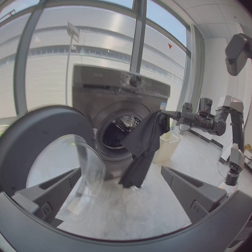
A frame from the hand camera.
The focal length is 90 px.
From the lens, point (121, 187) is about 63 cm away.
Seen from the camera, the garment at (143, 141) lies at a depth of 37 cm.
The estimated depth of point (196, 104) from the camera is 176 cm.
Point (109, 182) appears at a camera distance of 66 cm.
